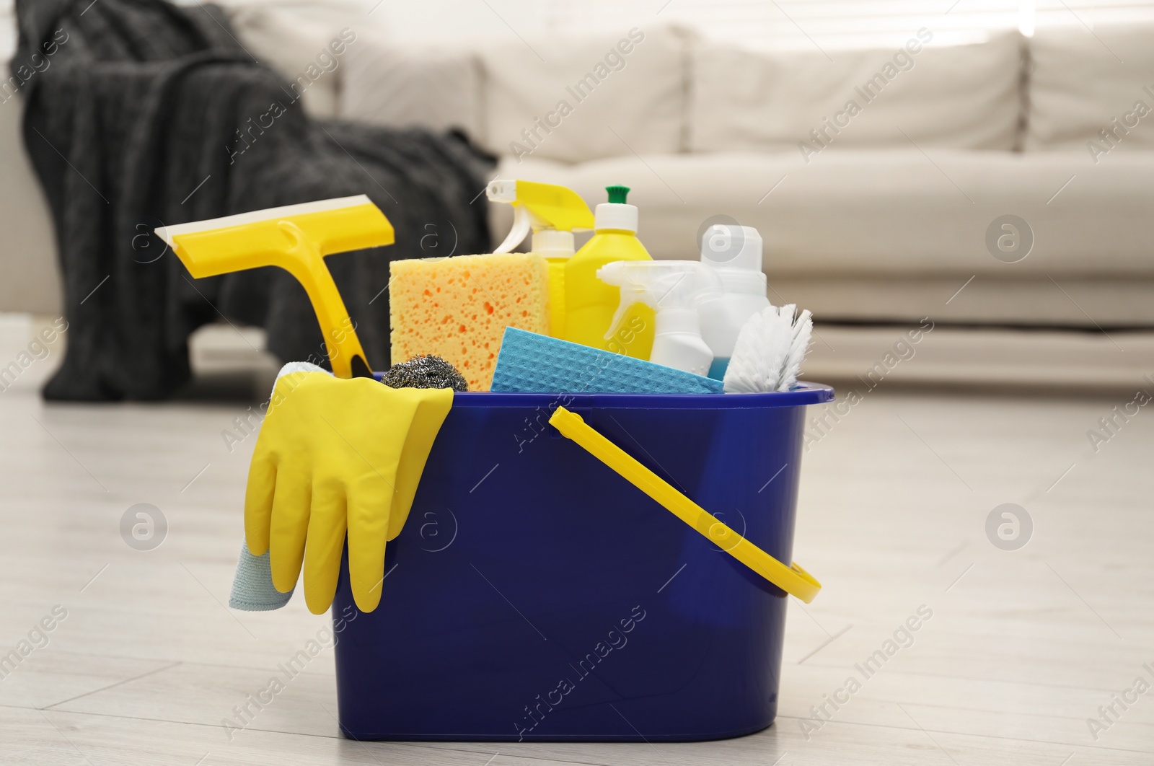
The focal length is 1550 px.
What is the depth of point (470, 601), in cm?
107.3
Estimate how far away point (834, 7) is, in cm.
473.0
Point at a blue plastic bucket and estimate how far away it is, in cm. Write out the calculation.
Location: (582, 578)
Opposite edges: (340, 679), (796, 485)
Span in pixels = √((796 − 340)² + (679 − 485)²) = 496 px
Actual span ≈ 34.2 cm
Distance = focal length × actual span ÷ span in pixels = 1550 × 34.2 ÷ 496 = 106.9 cm
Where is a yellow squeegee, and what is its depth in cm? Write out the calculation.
Location: (292, 254)
Opposite edges: (163, 226), (391, 242)
Span in pixels = √((391 − 163)² + (242 − 226)²) = 229 px
Actual span ≈ 17.4 cm
Distance = focal length × actual span ÷ span in pixels = 1550 × 17.4 ÷ 229 = 117.8 cm
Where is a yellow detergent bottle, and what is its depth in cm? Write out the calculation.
Location: (601, 294)
Opposite edges: (606, 350), (611, 186)
Span in pixels = √((611 − 606)² + (350 − 186)²) = 164 px
Actual span ≈ 12.8 cm
Distance = focal length × actual span ÷ span in pixels = 1550 × 12.8 ÷ 164 = 121.0 cm
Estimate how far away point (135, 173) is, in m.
2.811
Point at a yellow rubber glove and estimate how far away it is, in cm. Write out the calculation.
Location: (337, 477)
Opposite edges: (286, 591), (374, 381)
Span in pixels = √((374 − 286)² + (591 − 381)²) = 228 px
Actual span ≈ 15.2 cm
Distance = focal length × actual span ÷ span in pixels = 1550 × 15.2 ÷ 228 = 103.3 cm
